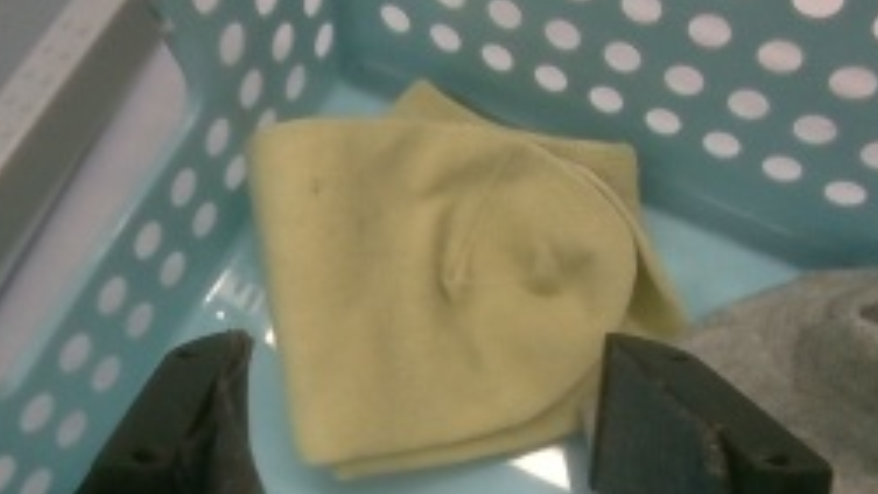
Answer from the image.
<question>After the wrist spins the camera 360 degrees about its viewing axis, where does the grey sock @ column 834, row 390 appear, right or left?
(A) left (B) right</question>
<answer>B</answer>
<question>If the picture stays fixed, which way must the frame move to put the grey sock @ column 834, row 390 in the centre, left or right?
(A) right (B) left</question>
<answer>A</answer>
